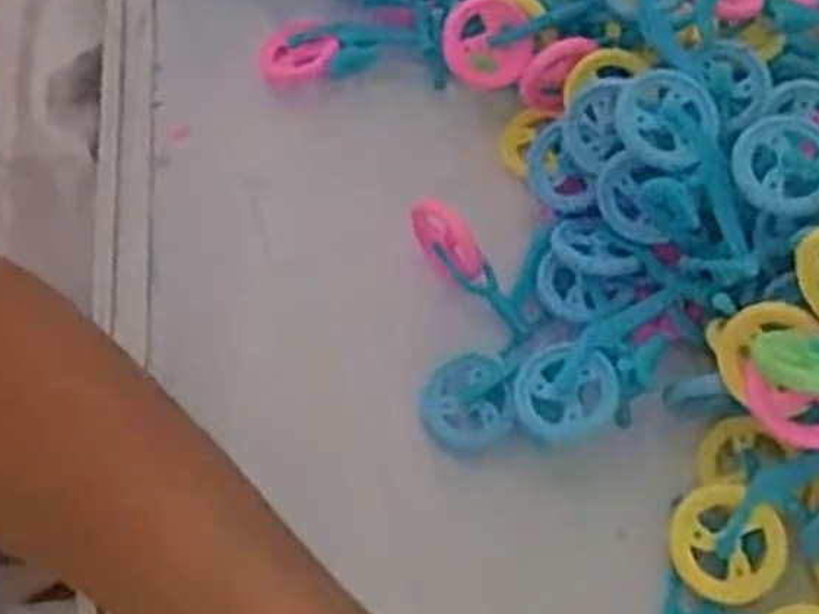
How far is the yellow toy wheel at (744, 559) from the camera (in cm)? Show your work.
Edges: (728, 481), (728, 606)
Actual span ≈ 3.3 cm
Span in the image = 606 − 481 = 125 px
Focal length ≈ 1140 px
Depth = focal length × actual span ÷ span in the image = 1140 × 3.3 ÷ 125 = 30.1 cm
